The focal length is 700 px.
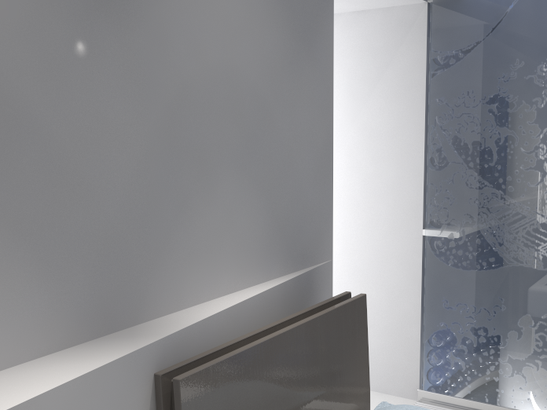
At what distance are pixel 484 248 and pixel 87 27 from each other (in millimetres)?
2337

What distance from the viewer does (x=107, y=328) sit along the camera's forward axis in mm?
1715

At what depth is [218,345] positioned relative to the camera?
1.95 metres

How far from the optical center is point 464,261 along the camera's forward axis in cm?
341

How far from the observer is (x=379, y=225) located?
3661 mm

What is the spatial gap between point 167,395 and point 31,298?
16.3 inches

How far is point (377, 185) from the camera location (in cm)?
365

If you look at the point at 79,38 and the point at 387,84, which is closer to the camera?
the point at 79,38

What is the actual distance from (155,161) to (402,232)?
2022 millimetres

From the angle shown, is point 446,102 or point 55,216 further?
point 446,102

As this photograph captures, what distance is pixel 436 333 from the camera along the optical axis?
11.6ft

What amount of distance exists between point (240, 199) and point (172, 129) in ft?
1.27

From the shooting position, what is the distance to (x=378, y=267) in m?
3.69

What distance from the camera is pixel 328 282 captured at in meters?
2.70

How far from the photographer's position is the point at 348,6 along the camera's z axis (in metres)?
3.49

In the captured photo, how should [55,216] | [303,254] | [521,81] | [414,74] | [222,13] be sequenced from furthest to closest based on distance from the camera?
[414,74] → [521,81] → [303,254] → [222,13] → [55,216]

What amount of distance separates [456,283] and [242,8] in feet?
6.27

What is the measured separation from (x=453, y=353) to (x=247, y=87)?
197 cm

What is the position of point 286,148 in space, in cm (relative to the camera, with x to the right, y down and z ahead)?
(4, -19, 240)

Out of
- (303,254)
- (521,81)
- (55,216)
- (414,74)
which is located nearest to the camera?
(55,216)

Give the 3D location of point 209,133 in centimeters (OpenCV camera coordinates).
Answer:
(-19, -21, 203)

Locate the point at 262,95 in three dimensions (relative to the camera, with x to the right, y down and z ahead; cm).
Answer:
(-4, -35, 225)

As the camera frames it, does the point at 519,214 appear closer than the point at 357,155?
Yes
